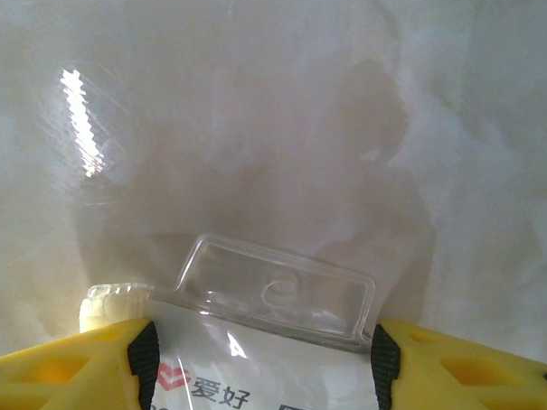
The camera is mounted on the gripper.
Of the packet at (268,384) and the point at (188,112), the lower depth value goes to the point at (188,112).
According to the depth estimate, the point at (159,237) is 0.084 m from the camera.
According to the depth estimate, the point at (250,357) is 0.092 m from the camera.
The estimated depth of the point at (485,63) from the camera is 0.071 m.
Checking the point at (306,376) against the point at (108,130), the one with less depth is the point at (108,130).
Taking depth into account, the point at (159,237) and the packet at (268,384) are 0.050 m apart.
